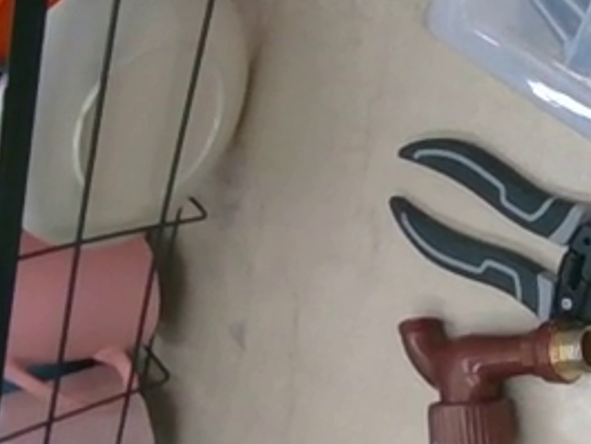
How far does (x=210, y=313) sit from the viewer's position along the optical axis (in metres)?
0.606

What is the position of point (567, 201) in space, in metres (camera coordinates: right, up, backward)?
(0.112, 0.008, -0.389)

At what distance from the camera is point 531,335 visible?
395 mm

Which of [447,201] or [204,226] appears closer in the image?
[447,201]

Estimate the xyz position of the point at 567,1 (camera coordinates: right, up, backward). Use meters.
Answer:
(0.103, 0.083, -0.359)

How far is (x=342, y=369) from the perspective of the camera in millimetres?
519

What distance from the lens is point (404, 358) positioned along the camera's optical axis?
48.3cm

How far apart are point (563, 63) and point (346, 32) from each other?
150 millimetres

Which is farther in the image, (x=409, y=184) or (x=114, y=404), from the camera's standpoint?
(x=114, y=404)

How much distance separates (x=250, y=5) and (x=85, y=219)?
149 millimetres

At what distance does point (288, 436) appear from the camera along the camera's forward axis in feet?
1.850

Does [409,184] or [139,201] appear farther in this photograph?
[139,201]

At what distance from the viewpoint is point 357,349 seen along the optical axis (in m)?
0.508

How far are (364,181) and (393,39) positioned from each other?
0.237ft

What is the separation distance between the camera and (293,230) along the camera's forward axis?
21.12 inches

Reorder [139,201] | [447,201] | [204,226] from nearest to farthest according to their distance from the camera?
[447,201], [139,201], [204,226]

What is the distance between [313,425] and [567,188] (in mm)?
223

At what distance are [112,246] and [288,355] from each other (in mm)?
121

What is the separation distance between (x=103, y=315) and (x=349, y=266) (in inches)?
6.29

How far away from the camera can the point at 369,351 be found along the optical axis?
0.502 metres

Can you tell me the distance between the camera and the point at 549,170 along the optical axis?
40.1 cm

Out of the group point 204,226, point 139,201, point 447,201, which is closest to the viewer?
point 447,201

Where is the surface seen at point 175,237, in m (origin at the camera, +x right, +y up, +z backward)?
(-0.073, -0.010, -0.624)
